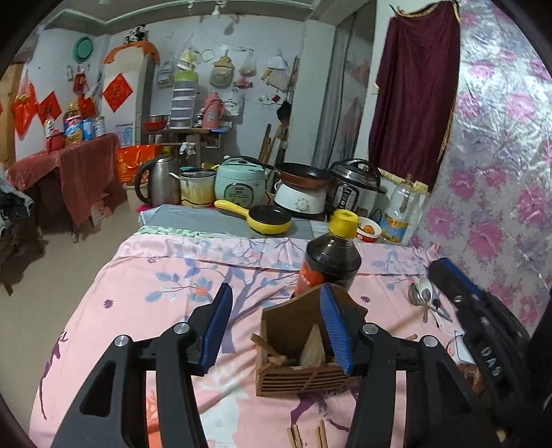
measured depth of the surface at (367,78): 1761 mm
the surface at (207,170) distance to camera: 847 mm
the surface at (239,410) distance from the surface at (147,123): 2122 mm
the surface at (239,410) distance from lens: 232 mm
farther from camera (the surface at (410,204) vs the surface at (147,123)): the surface at (147,123)
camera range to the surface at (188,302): 397 mm
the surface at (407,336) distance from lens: 377 mm
